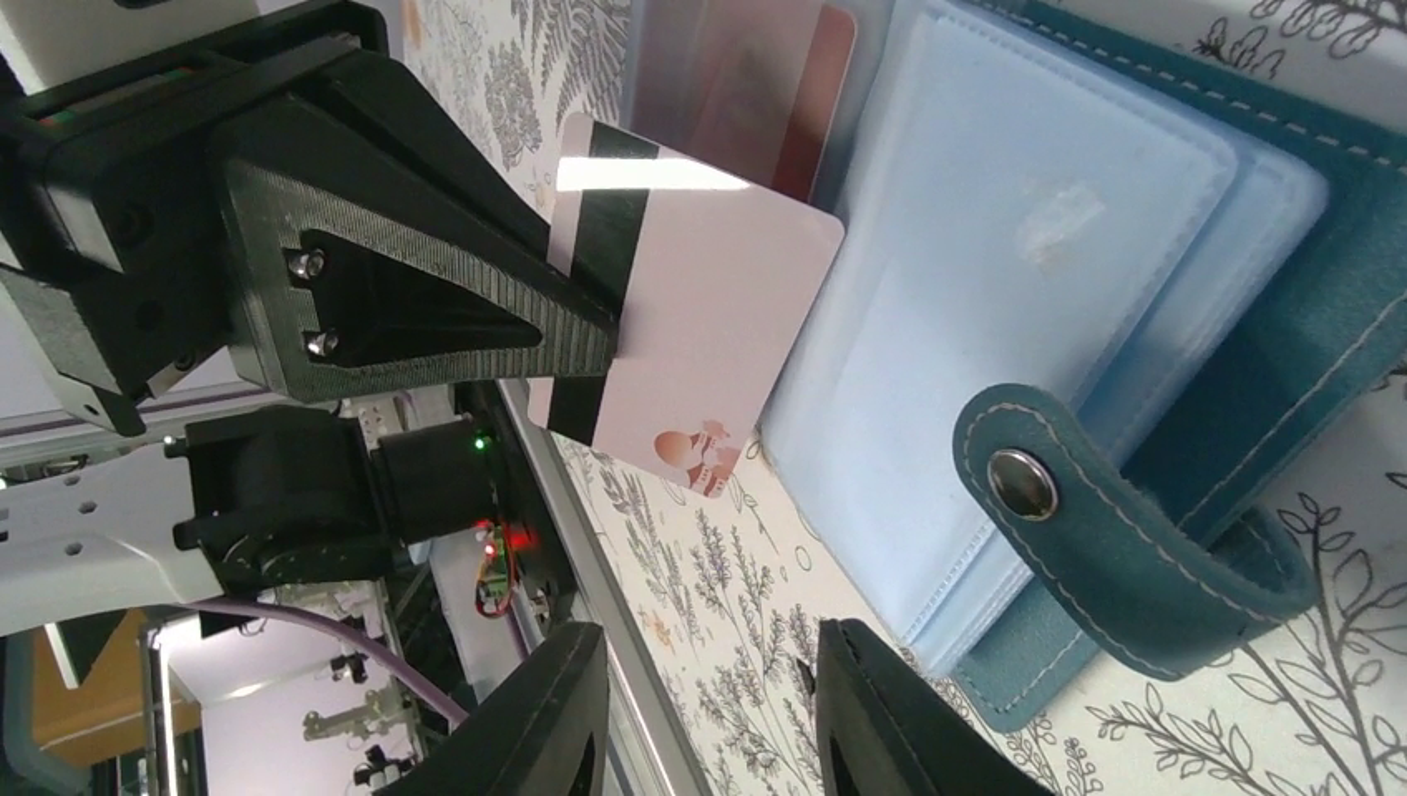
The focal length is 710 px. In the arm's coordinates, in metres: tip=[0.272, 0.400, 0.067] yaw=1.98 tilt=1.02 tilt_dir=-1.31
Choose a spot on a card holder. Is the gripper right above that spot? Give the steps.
Card holder: pixel (1208, 581)
Where the gripper would land: (952, 565)
Error right in the picture ≈ 0.039 m
Error up in the picture ≈ 0.020 m, after correcting for the viewing angle (in raw pixels, the point is below the landing spot)
Picture right, in the arm's axes = (cos(yaw), sin(yaw)) = (cos(1.98), sin(1.98)) = (-0.398, 0.917)
Picture up, in the arm's axes = (-sin(yaw), cos(yaw)) = (-0.917, -0.398)
Move = error right · picture right + error up · picture up = 0.039 · (-0.398, 0.917) + 0.020 · (-0.917, -0.398) = (-0.034, 0.028) m
Target = tip + move = (0.272, 0.400) + (-0.034, 0.028) = (0.238, 0.428) m
Length of the move = √((-0.034)² + 0.028²) = 0.044 m
Lined up (within 0.02 m)? 0.044 ≥ 0.02, so no
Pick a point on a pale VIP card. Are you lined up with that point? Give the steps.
Pale VIP card: pixel (696, 249)
Where the gripper would land: (952, 565)
Error right in the picture ≈ -0.052 m
Error up in the picture ≈ 0.048 m
Picture right, in the arm's axes = (cos(yaw), sin(yaw)) = (cos(1.98), sin(1.98)) = (-0.398, 0.917)
Picture up, in the arm's axes = (-sin(yaw), cos(yaw)) = (-0.917, -0.398)
Move = error right · picture right + error up · picture up = -0.052 · (-0.398, 0.917) + 0.048 · (-0.917, -0.398) = (-0.023, -0.067) m
Target = tip + move = (0.272, 0.400) + (-0.023, -0.067) = (0.249, 0.333) m
Length of the move = √((-0.023)² + (-0.067)²) = 0.071 m
Lined up (within 0.02 m)? 0.071 ≥ 0.02, so no
